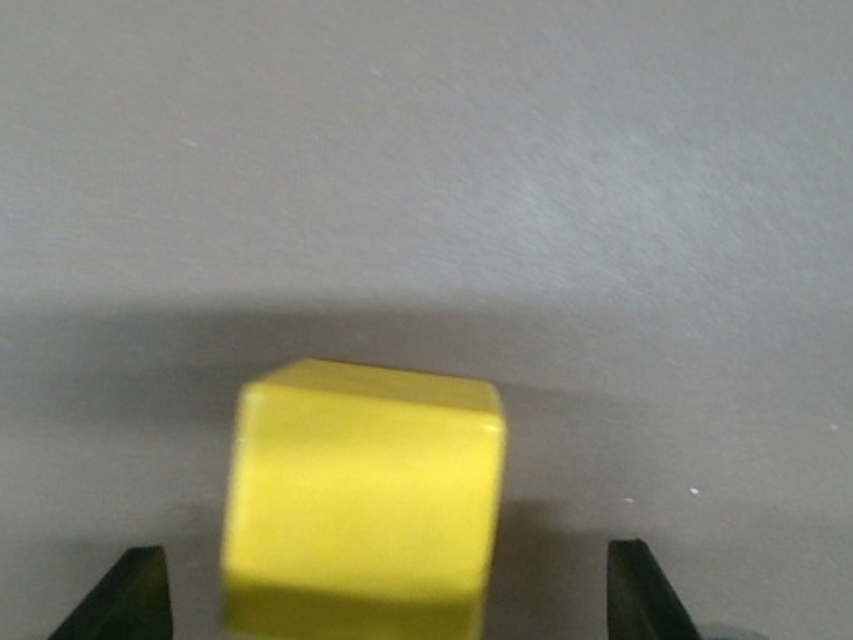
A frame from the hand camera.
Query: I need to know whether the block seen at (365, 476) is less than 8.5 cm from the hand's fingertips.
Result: yes
